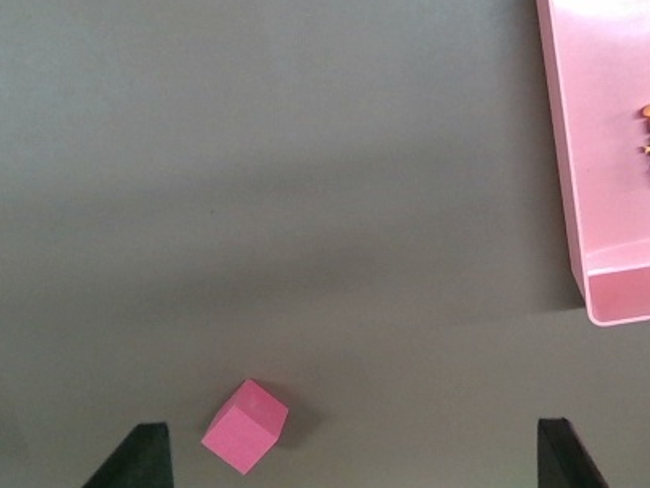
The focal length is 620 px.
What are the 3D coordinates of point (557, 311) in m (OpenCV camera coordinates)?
(0.249, 0.073, 0.648)

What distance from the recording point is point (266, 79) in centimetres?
62.7

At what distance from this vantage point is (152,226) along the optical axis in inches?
27.21

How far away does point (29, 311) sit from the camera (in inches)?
29.28

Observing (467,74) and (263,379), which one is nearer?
(467,74)

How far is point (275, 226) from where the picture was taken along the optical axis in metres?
0.670

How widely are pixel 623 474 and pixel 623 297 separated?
0.788ft

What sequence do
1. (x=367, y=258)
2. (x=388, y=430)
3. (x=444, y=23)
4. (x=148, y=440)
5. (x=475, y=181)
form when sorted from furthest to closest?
(x=388, y=430) → (x=367, y=258) → (x=475, y=181) → (x=444, y=23) → (x=148, y=440)

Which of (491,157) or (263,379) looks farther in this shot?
(263,379)

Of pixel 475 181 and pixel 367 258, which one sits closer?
pixel 475 181

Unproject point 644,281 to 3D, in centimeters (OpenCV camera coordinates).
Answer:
(32.2, 3.8, 59.8)

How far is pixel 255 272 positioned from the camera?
0.689 meters

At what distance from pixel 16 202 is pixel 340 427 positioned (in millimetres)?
432

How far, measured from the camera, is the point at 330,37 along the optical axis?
1.984 ft

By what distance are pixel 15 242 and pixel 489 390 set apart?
54.6 cm

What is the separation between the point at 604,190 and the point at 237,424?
1.479 ft

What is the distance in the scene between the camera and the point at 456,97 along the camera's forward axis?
1.975ft

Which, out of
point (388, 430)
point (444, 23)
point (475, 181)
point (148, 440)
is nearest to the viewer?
point (148, 440)

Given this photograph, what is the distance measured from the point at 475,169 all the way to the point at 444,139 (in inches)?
1.74

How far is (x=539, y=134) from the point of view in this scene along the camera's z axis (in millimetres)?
599

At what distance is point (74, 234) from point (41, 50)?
0.637 feet

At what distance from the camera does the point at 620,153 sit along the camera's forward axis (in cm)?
59.1

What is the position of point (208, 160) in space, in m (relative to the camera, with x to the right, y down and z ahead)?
(-0.120, -0.088, 0.660)
